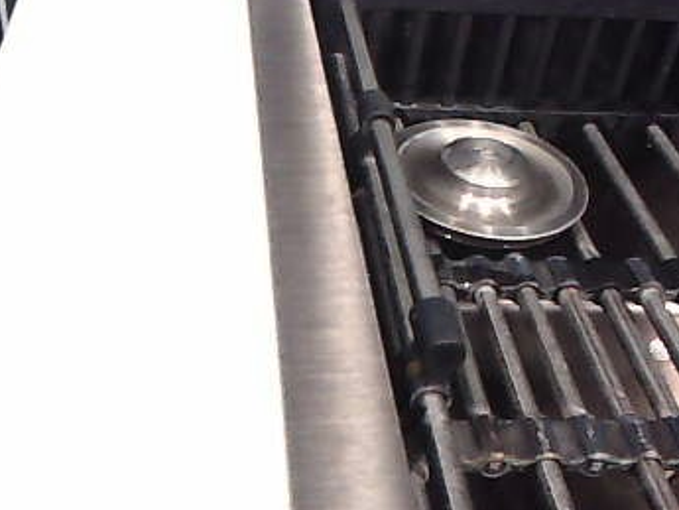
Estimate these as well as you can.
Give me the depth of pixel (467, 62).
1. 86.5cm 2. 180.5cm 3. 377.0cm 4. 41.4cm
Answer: 4.
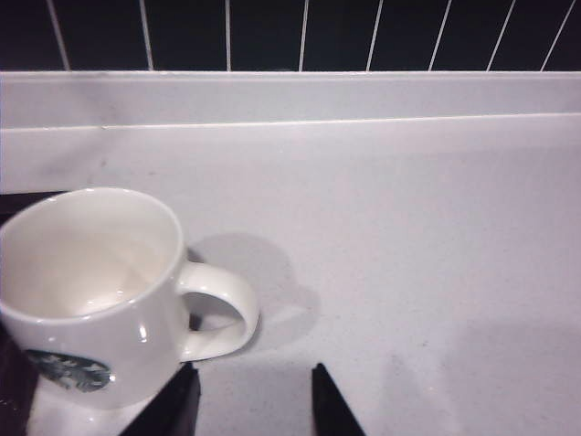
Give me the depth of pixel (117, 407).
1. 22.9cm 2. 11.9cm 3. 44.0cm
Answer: 1.
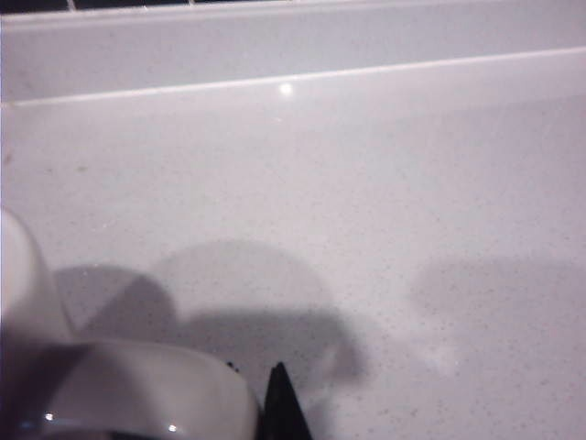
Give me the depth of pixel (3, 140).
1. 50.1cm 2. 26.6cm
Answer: 2.
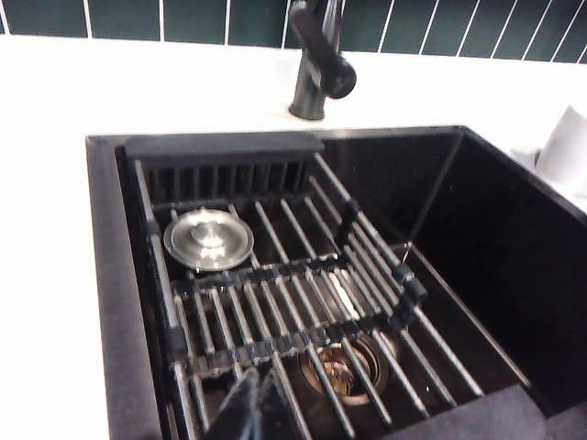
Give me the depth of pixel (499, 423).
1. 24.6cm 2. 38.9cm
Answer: 1.
